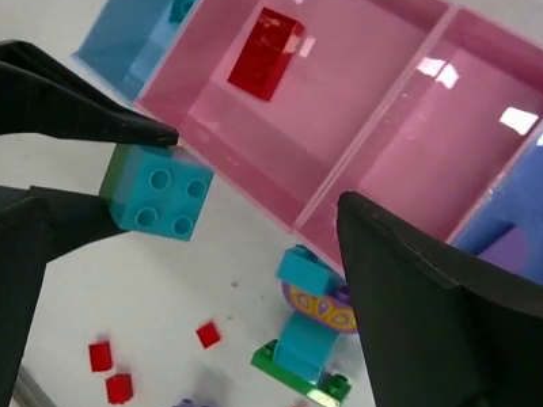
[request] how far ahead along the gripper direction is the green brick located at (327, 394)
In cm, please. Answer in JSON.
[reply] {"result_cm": 1.1}
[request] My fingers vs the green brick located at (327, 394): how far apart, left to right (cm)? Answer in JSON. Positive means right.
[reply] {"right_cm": 7.9}
